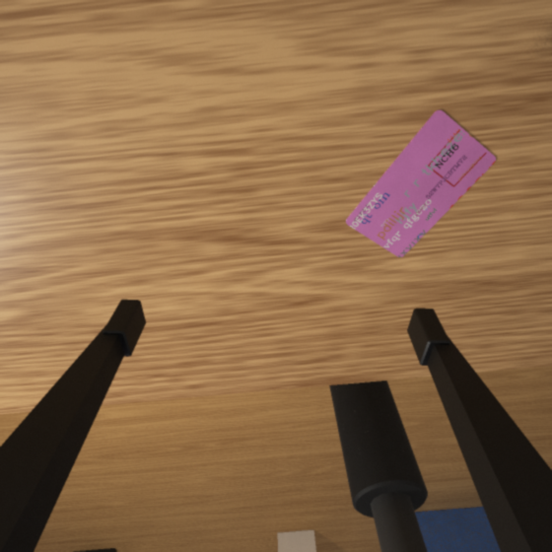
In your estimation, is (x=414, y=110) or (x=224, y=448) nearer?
(x=414, y=110)

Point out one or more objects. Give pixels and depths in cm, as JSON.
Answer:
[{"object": "card", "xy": [421, 184], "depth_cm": 23.5}]

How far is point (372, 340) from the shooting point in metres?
0.312

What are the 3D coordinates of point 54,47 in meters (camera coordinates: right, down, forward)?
(-0.114, -0.118, 0.188)

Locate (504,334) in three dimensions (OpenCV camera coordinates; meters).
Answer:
(0.197, 0.051, 0.314)

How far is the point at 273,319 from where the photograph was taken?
295 millimetres

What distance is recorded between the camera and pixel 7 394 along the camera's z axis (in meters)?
0.334

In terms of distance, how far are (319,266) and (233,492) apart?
203.9 cm

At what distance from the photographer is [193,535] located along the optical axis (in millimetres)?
2202

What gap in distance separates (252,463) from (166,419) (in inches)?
20.41

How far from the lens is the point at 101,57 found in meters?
0.191

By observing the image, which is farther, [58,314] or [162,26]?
[58,314]

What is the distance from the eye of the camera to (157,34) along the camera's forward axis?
18.6 centimetres

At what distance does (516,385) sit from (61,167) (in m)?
1.806

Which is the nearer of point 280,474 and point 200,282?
point 200,282

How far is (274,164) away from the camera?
22.5cm

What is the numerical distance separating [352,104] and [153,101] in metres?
0.112

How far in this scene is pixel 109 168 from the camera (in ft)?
0.731
